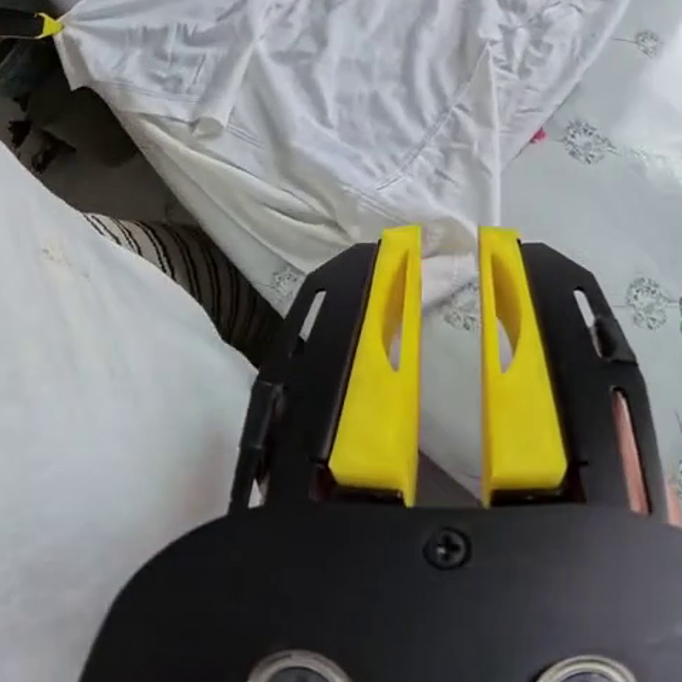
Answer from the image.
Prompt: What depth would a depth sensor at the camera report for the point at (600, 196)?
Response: ~20.7 centimeters

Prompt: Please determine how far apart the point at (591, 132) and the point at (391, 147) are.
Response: ~14.4 centimeters

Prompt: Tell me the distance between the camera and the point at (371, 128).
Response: ~24.3 centimeters

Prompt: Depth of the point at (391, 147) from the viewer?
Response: ~23.9 centimeters

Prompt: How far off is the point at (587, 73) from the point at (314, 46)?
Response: ~21.9 centimeters

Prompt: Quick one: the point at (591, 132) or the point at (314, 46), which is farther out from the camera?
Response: The point at (314, 46)

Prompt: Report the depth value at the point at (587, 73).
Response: ~20.9 centimeters

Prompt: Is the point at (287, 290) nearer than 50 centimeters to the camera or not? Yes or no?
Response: Yes

